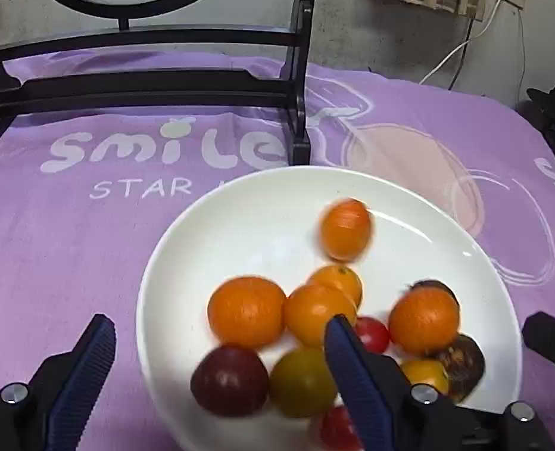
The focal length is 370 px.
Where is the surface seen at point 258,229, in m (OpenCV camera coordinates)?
(-0.014, 0.003, 0.268)

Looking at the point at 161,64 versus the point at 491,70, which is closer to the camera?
the point at 161,64

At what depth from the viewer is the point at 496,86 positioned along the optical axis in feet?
3.36

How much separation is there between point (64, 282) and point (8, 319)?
0.05 metres

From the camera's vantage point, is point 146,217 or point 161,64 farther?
point 161,64

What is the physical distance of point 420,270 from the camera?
0.27m

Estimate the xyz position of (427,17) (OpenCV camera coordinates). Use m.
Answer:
(0.455, -0.586, 0.868)

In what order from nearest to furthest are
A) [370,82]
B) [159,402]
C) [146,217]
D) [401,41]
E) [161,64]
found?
[159,402] < [146,217] < [161,64] < [370,82] < [401,41]

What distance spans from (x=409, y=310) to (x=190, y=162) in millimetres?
219

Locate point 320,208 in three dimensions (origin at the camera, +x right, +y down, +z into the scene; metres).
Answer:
(0.034, -0.014, 0.290)

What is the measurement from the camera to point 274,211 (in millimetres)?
278

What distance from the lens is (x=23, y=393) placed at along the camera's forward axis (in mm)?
63

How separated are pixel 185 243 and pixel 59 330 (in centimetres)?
10.1

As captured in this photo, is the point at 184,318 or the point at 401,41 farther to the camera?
the point at 401,41

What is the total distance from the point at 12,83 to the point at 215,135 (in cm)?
25.4

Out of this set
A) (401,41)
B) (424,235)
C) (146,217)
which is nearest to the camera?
(146,217)

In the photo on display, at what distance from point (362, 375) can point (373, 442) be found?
0.02 meters

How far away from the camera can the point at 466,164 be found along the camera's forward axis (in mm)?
376

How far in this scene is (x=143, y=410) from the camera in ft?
0.57

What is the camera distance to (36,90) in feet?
1.02

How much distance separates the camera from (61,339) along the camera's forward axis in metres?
0.19

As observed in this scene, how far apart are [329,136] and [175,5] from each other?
205mm

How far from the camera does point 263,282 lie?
7.85 inches
